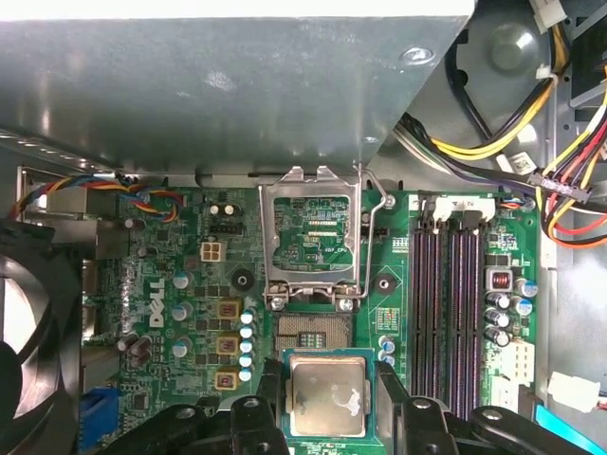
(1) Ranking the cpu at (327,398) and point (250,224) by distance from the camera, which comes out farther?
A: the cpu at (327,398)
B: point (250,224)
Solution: B: point (250,224)
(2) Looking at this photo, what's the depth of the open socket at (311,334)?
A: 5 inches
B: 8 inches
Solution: B: 8 inches
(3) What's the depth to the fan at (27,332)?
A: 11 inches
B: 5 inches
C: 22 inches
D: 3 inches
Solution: B: 5 inches
